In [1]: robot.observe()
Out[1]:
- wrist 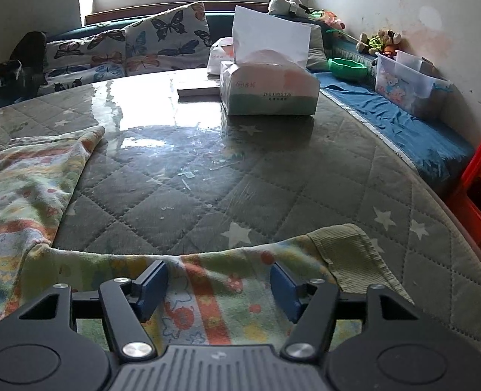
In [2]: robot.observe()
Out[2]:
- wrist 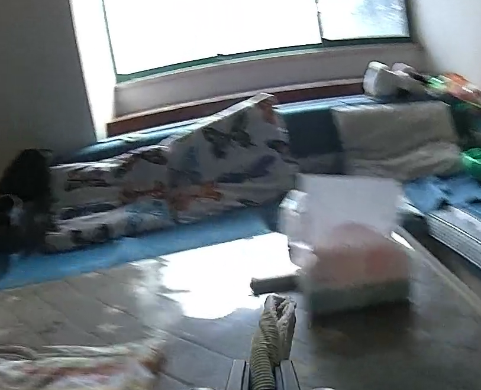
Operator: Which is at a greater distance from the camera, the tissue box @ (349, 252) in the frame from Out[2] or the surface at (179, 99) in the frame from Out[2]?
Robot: The surface at (179, 99) in the frame from Out[2].
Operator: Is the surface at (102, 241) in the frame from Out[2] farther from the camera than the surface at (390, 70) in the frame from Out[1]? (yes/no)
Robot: Yes.
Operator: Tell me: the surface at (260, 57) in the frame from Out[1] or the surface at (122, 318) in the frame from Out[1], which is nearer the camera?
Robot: The surface at (122, 318) in the frame from Out[1].
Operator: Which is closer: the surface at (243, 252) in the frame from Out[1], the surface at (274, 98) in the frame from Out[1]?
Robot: The surface at (243, 252) in the frame from Out[1].
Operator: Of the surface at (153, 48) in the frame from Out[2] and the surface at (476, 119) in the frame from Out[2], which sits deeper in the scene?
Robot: The surface at (153, 48) in the frame from Out[2].
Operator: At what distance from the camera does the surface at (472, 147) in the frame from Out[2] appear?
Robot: 201.0 centimeters.
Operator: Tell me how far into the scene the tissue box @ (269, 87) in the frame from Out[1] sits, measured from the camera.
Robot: 33.0 centimeters.
